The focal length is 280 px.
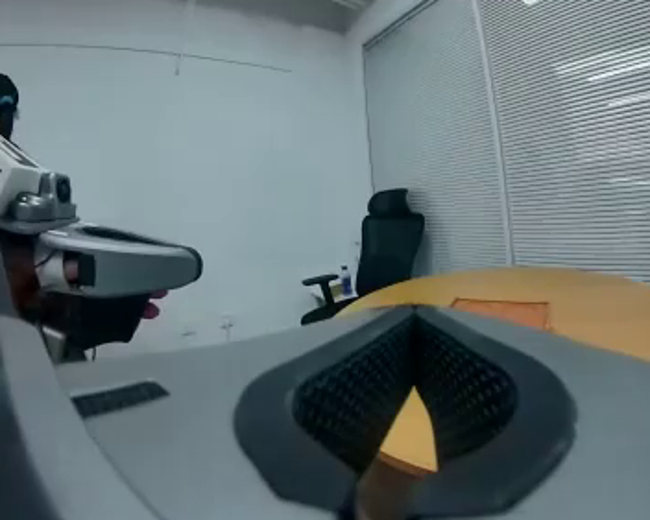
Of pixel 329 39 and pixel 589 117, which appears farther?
pixel 329 39

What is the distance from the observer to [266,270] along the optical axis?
2.128 metres

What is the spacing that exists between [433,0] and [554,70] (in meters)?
1.021

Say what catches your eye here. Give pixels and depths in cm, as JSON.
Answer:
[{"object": "table", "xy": [612, 312], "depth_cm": 49.9}]

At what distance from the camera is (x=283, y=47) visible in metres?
1.886

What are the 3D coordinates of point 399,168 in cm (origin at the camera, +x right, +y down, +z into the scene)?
(49.3, -61.5, 179.8)

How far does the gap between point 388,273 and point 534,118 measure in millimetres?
1237

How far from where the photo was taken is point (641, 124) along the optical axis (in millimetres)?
495

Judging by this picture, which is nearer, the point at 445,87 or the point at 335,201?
the point at 445,87

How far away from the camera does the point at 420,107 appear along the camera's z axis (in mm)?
1500

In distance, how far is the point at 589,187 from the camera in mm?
765

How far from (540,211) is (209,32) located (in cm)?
247.2

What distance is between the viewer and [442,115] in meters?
1.363

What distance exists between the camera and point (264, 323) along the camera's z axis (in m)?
2.183

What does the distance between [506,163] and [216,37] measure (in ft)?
7.164

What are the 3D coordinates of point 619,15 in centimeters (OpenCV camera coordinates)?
(107.4, -88.4, 37.7)

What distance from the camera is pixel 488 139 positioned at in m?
1.141

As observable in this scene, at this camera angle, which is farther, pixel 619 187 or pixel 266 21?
pixel 266 21
